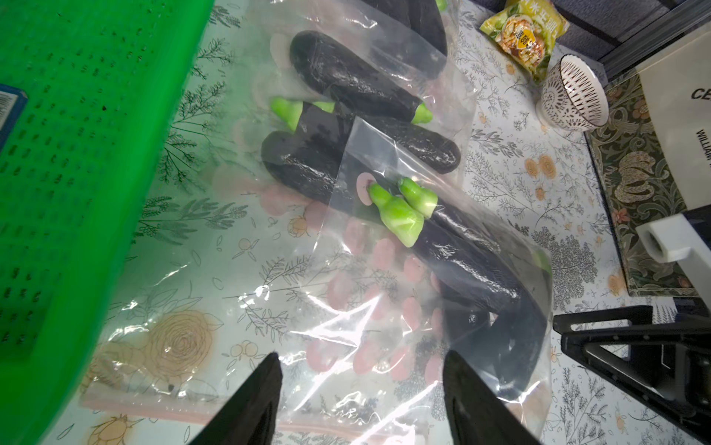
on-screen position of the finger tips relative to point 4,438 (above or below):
above
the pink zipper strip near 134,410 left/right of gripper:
left
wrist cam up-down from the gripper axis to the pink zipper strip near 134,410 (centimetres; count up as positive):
-8.7
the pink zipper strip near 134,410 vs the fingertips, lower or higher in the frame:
lower
